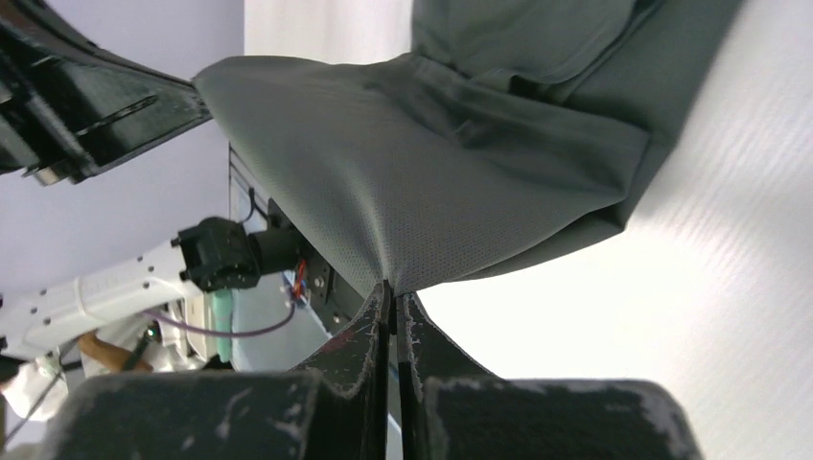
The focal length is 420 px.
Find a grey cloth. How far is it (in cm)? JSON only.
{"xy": [438, 184], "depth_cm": 17.5}
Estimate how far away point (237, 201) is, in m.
0.796
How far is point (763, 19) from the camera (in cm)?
17.4
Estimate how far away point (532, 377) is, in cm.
30.9
